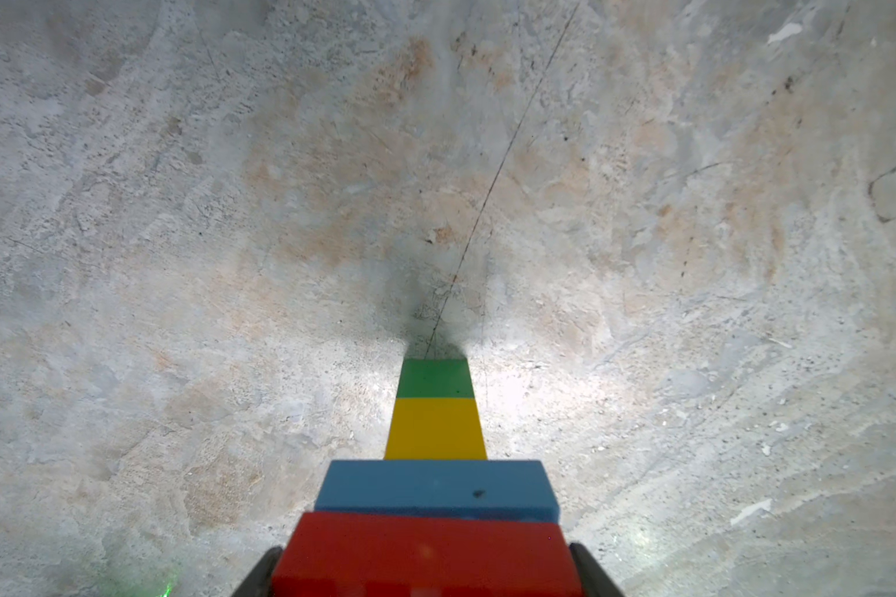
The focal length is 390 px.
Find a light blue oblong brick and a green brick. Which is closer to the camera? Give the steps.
Light blue oblong brick: pixel (485, 490), depth ≈ 10.3 cm
Green brick: pixel (430, 377), depth ≈ 17.1 cm
Depths: 10.3 < 17.1
Answer: light blue oblong brick
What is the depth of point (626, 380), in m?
0.188
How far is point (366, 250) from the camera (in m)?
0.175
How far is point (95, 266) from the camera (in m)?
0.184
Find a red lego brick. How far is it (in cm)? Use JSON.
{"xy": [403, 596], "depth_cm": 7.7}
